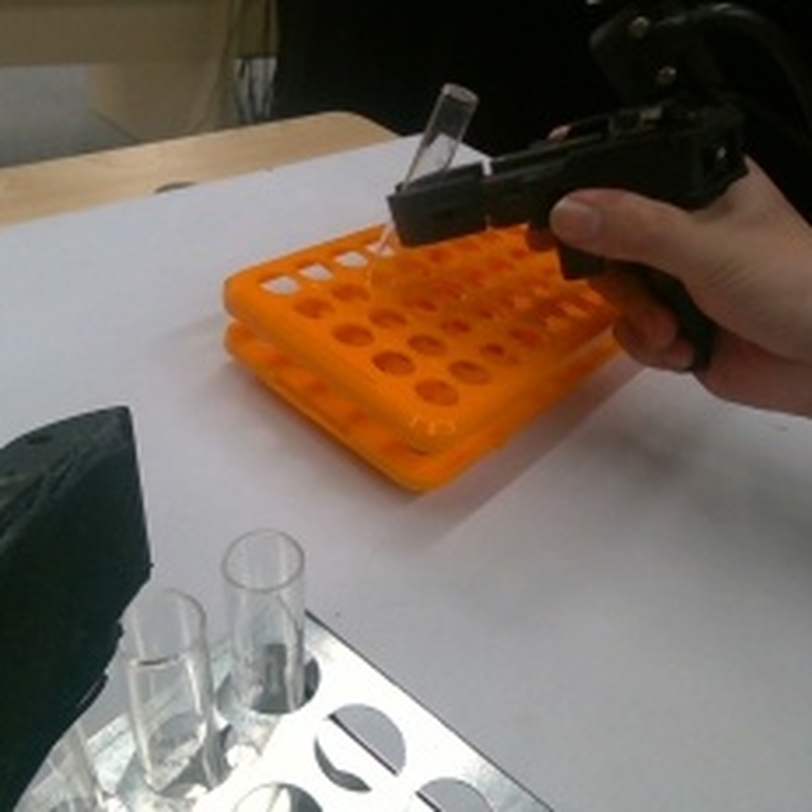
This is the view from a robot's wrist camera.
Prompt: In a per-half count of items, which half's total, right or left, does the test tube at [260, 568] not add to?
Response: Right.

Prompt: Trimming one side off the image so that the test tube stays in, which side goes, the left or right?
Response: Right.

